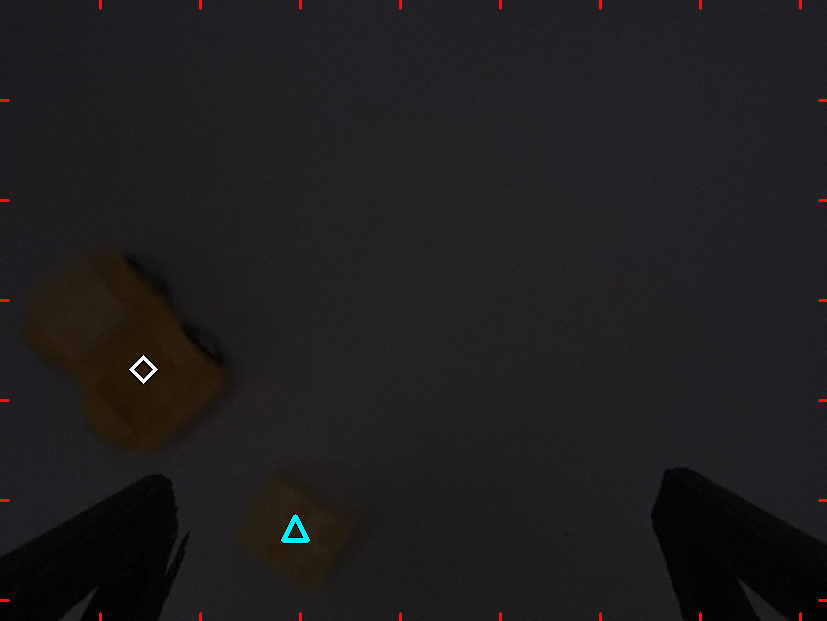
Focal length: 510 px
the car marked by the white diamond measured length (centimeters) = 9.1
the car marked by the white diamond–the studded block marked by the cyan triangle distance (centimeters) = 9.9
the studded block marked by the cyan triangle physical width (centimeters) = 4.7
